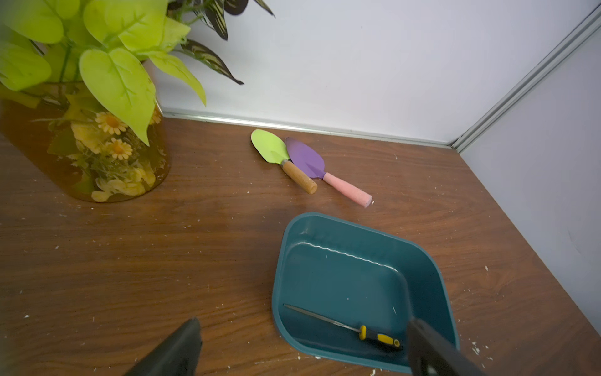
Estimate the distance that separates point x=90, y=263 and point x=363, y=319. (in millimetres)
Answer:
Roughly 360mm in a straight line.
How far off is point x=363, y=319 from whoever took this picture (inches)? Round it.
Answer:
12in.
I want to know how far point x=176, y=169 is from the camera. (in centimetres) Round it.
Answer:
It's about 36cm away.
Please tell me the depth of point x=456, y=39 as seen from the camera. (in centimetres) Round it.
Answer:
Around 45cm.
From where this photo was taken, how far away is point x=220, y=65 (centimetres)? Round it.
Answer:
It's 22cm away.
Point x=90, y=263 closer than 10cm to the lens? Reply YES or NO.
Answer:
NO
